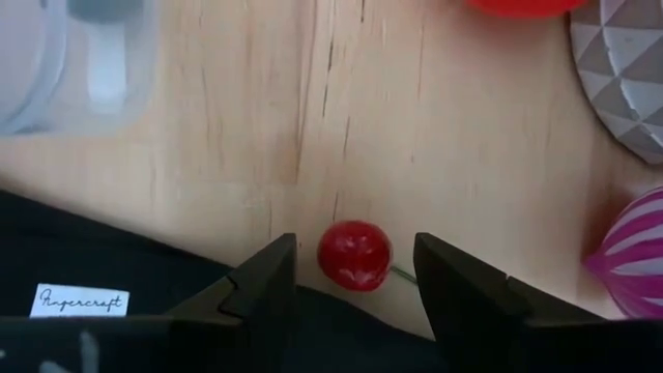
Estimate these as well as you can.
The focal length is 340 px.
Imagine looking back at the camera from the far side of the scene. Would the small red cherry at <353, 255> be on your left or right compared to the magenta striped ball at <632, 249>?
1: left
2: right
2

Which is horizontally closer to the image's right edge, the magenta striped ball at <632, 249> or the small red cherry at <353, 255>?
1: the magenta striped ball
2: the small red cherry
1

